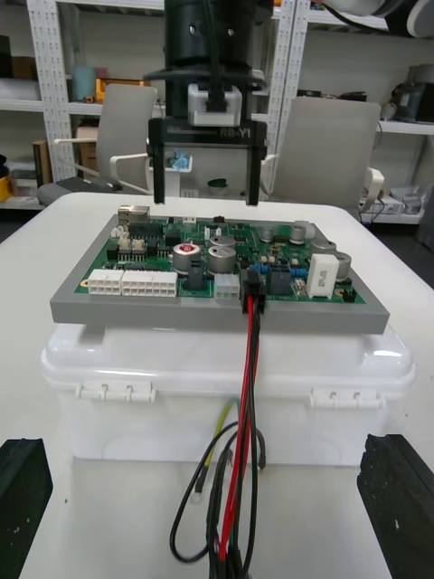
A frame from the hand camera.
Operator: the spot at pixel (106, 190) or the black plug @ (250, 298) nearer to camera
Robot: The black plug @ (250, 298)
Operator: camera to the spot at pixel (140, 169) distance pls
[meters]
Robot: 1.75 m
Operator: what's the real distance the spot at pixel (411, 117) to the black plug @ (250, 298)
[meters]
Robot: 2.99 m
Operator: What is the true 3D distance from the spot at pixel (183, 66) to the spot at pixel (55, 570) (meters)?
Robot: 0.37 m
Operator: Ranking the spot at pixel (55, 570) and the spot at pixel (411, 117) by distance from the camera, which comes out farther?
Robot: The spot at pixel (411, 117)
Operator: Looking at this photo, what's the depth of the spot at pixel (183, 66) (meters)?
Robot: 0.30 m
Operator: What depth does the camera see the spot at pixel (137, 308) at (meters)?
Robot: 0.20 m
Operator: Need depth of the spot at pixel (118, 253) from the camera. [meters]
Robot: 0.25 m
